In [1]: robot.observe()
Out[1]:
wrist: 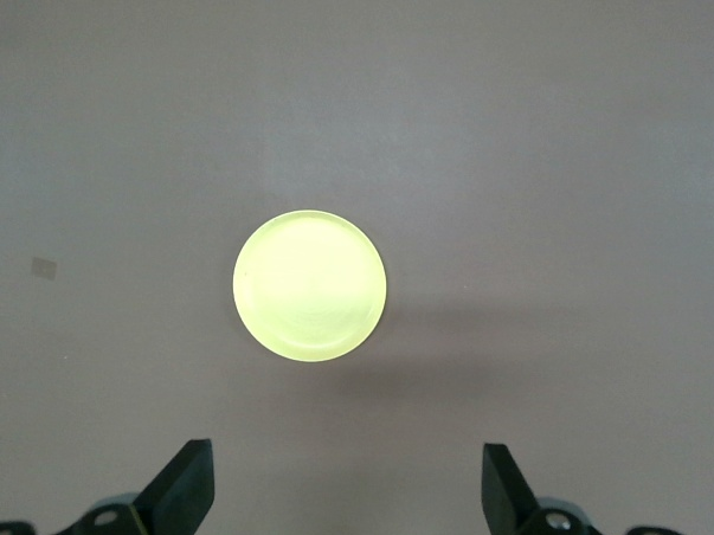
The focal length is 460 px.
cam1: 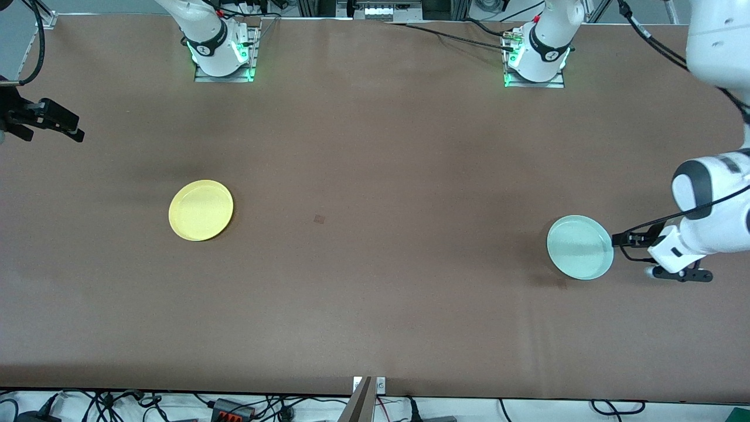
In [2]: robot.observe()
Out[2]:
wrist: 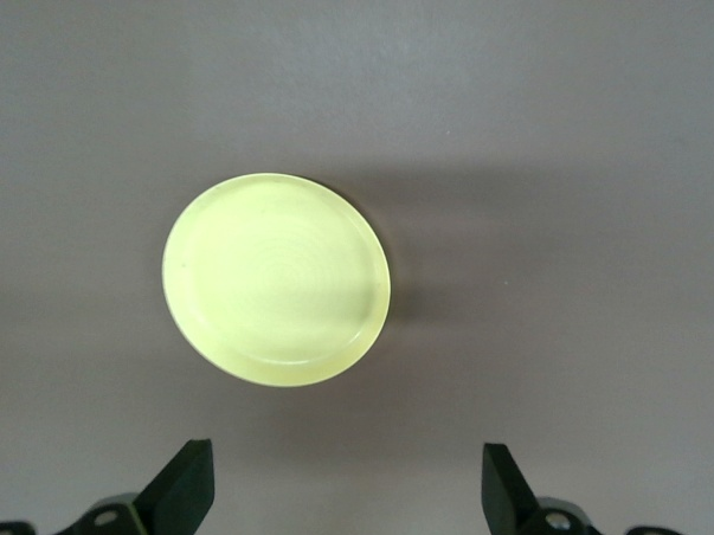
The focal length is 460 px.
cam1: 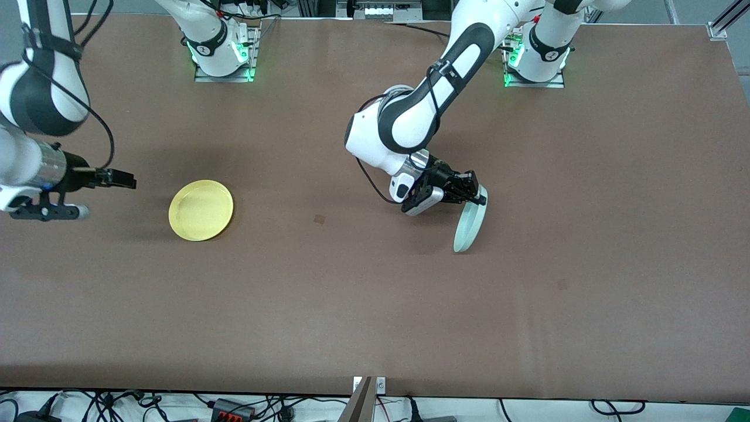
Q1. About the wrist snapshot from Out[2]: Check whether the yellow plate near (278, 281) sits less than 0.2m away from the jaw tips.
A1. No

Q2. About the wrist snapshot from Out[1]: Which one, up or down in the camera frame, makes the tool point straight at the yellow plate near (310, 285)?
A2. Up

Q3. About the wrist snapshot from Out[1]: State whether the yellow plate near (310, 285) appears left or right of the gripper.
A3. Left

